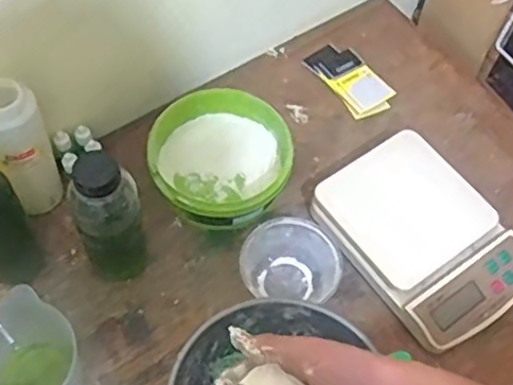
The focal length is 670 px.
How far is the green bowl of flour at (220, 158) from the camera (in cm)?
77.8
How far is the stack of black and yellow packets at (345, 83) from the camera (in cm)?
86.1
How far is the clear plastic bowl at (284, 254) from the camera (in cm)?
72.2
